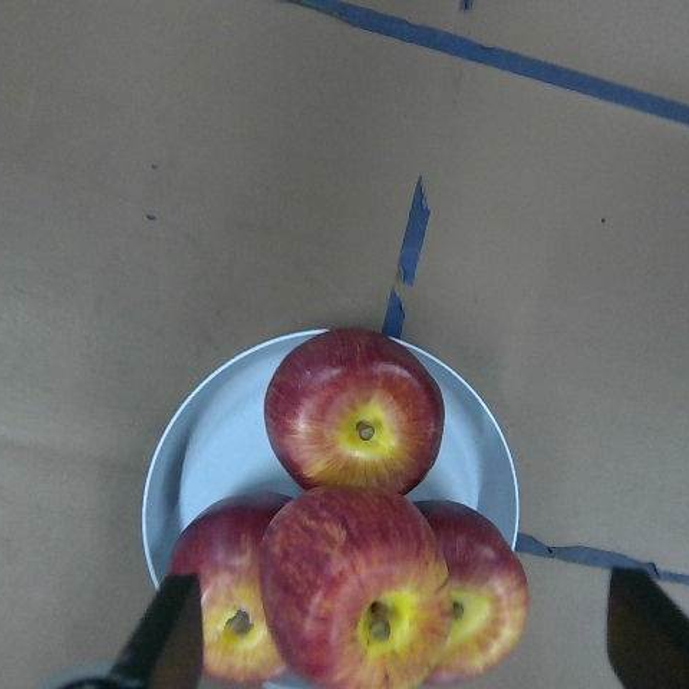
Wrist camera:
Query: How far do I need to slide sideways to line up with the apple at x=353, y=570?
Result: 1.2 cm left
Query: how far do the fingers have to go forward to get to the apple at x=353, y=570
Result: around 5.1 cm
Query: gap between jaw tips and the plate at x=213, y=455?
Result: around 18.9 cm
